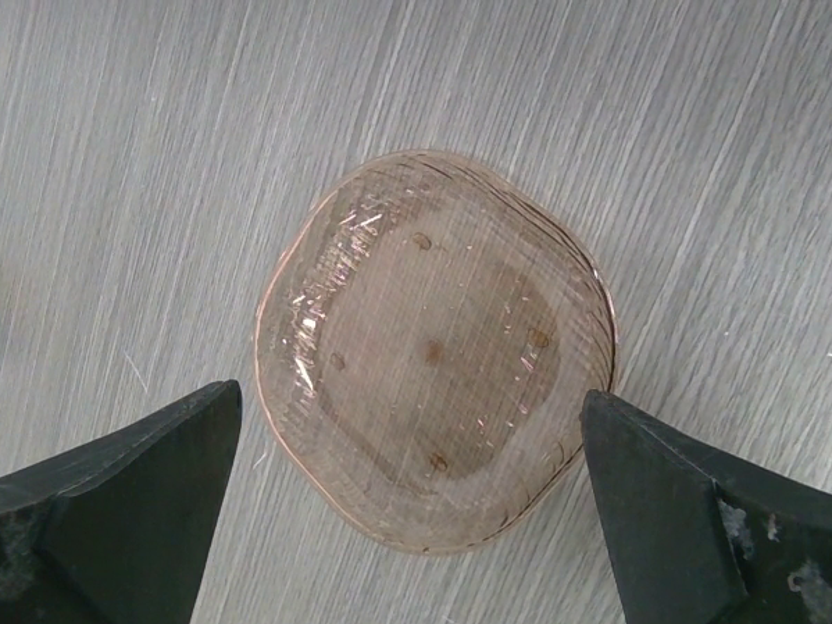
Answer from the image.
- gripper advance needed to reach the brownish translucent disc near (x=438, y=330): 7.7 centimeters
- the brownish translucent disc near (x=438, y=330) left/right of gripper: right
